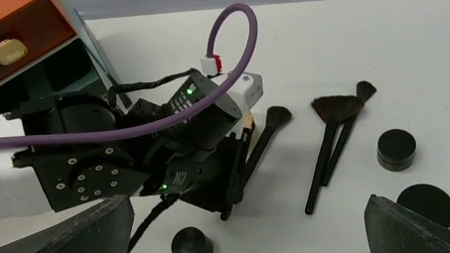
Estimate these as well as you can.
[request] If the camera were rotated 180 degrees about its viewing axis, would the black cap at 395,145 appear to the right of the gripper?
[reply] no
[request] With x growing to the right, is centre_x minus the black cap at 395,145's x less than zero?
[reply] yes
